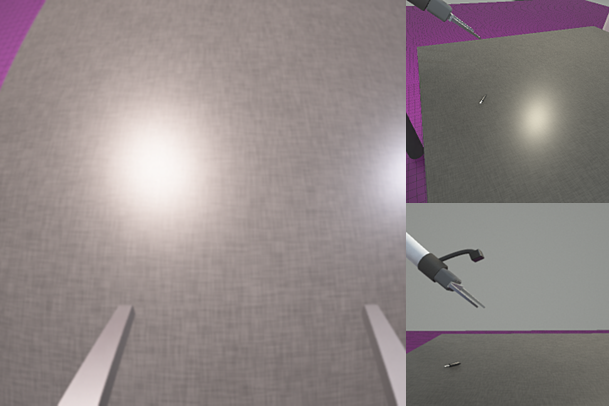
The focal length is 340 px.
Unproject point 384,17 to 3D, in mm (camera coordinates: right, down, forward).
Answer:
(259, -274, 389)

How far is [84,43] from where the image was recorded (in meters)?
0.373

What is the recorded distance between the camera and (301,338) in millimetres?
242

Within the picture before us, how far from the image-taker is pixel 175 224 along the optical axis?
281 millimetres

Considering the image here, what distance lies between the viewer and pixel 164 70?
0.347m

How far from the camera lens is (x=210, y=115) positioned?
0.322 meters

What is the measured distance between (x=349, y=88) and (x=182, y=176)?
21.1 cm

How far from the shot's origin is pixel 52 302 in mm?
259

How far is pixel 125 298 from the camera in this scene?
0.259 m

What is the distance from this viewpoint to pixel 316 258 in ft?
0.871

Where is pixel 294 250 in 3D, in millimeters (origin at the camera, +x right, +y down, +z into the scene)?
(75, 40, 269)

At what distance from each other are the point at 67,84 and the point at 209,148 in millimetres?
186

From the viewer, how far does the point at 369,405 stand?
0.216 meters

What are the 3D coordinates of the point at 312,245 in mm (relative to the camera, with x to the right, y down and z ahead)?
(92, 36, 270)
